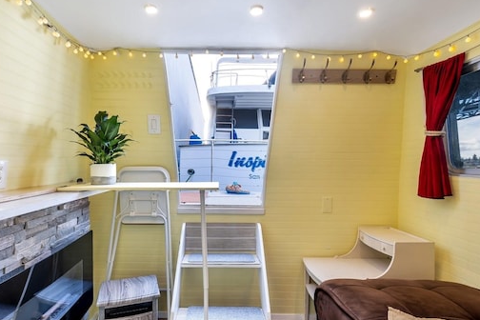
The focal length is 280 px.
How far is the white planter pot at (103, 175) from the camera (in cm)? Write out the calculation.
Edges: (89, 174), (116, 174)
Real size ≈ 18.0 cm
Size in pixels = 116 − 89 = 27 px
Depth = focal length × real size ÷ size in pixels = 280 × 18.0 ÷ 27 = 186.7 cm
